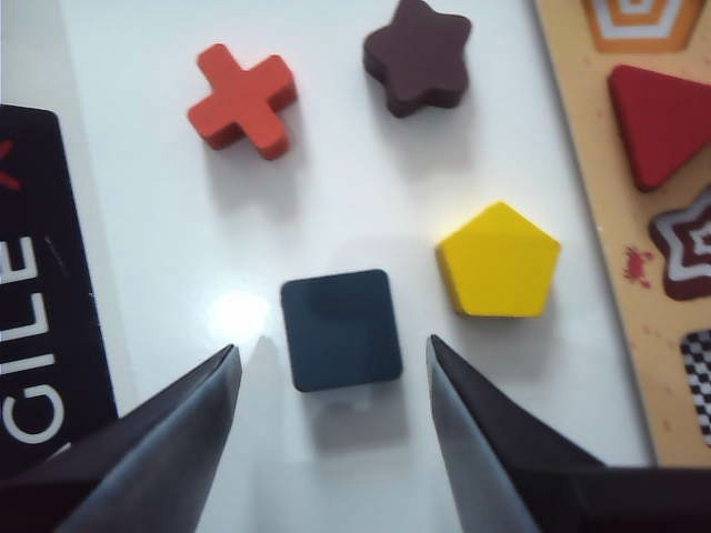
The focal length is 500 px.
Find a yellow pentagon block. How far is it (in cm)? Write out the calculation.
Pixel: (497, 261)
Edges: (437, 259), (558, 259)
Apparent size = 558 − 437 = 121 px
Real size ≈ 3.5 cm
Distance = focal length × real size / apparent size = 500 × 3.5 / 121 = 14.5 cm
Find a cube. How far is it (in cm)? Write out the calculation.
Pixel: (341, 329)
Edges: (333, 274), (349, 386)
Apparent size = √((349 − 333)² + (386 − 274)²) = 113 px
Real size ≈ 3.2 cm
Distance = focal length × real size / apparent size = 500 × 3.2 / 113 = 14.2 cm
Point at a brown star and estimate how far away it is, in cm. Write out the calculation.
Pixel: (419, 57)
Edges: (363, 58), (464, 58)
Apparent size = 464 − 363 = 101 px
Real size ≈ 3.0 cm
Distance = focal length × real size / apparent size = 500 × 3.0 / 101 = 14.9 cm
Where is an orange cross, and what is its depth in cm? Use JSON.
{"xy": [243, 99], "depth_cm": 14.9}
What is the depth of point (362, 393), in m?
0.158
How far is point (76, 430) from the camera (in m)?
0.197
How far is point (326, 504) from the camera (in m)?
0.156
